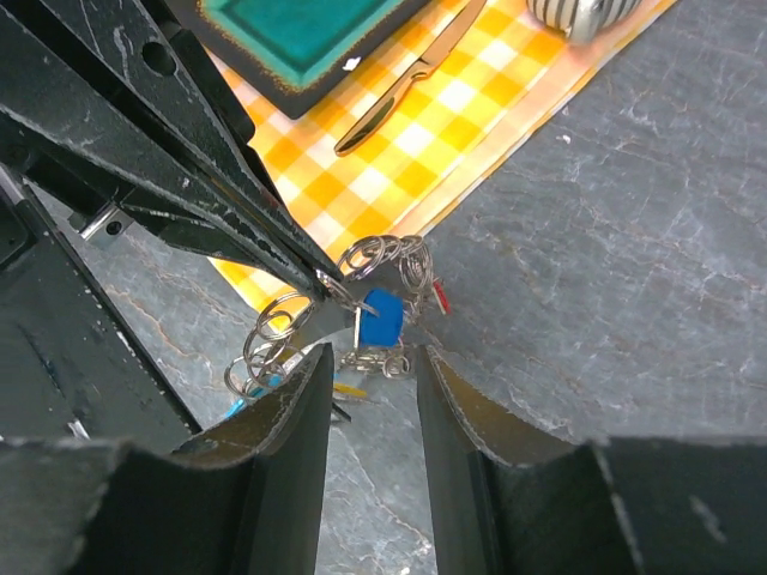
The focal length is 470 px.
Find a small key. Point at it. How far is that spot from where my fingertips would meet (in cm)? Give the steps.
Where the fingertips would meet: at (375, 354), depth ≈ 14.9 cm
Small key: at (379, 332), depth ≈ 17.6 cm
Forward = object depth − fingertip depth = 17.6 − 14.9 = 2.7 cm
Right of the fingertips ≈ 0.1 cm
Down from the fingertips ≈ -0.4 cm
Total distance = √(forward² + right² + down²) = √(2.7² + 0.1² + (-0.4)²) = 2.7 cm
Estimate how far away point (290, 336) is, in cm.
16.5
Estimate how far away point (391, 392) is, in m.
0.325
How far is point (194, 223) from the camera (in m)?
0.175
